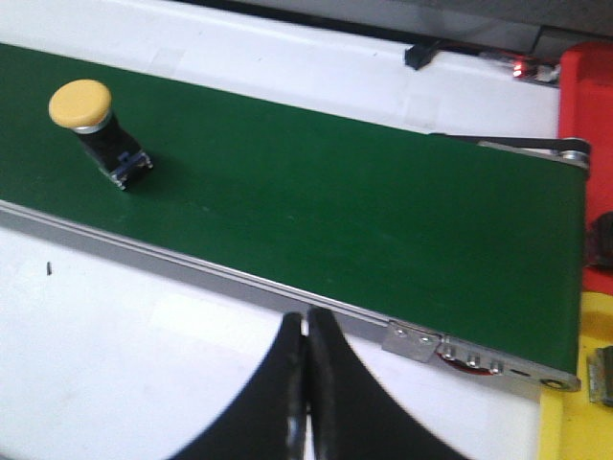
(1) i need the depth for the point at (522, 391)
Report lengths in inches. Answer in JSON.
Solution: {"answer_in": 12.9}
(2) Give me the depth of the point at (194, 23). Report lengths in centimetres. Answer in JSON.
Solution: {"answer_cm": 51.8}
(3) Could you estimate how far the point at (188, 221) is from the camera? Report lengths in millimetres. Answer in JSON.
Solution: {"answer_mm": 331}
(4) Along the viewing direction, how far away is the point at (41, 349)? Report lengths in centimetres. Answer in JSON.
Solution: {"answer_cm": 35.4}
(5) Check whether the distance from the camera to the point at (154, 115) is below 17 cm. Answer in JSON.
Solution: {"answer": false}
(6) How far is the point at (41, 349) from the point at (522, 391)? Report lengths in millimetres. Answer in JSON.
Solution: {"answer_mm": 349}
